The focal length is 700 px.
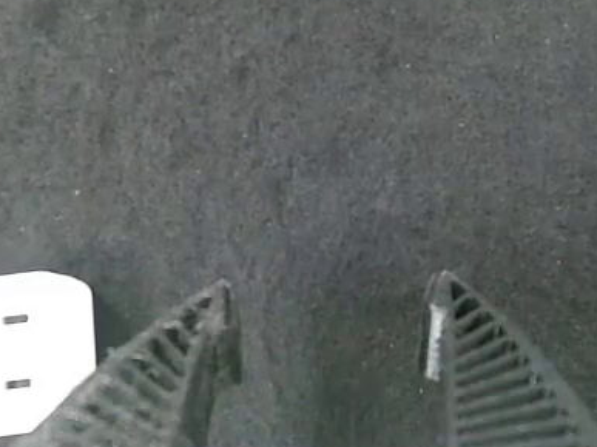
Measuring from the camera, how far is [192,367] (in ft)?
0.349

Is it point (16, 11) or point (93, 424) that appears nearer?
point (93, 424)

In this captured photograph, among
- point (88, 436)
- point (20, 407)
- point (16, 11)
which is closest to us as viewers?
point (88, 436)

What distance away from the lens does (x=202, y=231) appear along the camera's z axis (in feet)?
0.507

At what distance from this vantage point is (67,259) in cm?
15.4

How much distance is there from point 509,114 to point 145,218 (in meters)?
0.085

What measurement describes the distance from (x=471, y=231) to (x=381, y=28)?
5.1 centimetres

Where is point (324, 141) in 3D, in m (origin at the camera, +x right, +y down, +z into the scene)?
(0.006, -0.019, 0.157)

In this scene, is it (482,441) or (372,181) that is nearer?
(482,441)

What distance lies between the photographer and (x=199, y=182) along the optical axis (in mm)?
156

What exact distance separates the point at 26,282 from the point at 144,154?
37 mm

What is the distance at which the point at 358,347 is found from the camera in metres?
0.150

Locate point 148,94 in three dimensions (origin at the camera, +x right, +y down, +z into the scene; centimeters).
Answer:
(-3.4, -2.9, 16.0)

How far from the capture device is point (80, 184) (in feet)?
0.515

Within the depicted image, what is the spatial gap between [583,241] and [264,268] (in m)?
0.070

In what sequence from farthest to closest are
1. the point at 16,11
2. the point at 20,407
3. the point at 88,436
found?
the point at 16,11, the point at 20,407, the point at 88,436

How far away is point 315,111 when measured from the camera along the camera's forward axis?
0.158 m

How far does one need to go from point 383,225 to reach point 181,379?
2.58 inches

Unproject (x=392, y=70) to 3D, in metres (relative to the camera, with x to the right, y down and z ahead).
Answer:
(0.021, -0.035, 0.159)

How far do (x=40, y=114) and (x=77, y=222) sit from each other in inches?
1.05

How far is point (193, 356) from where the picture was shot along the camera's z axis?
109 millimetres

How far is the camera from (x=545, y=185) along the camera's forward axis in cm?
15.5
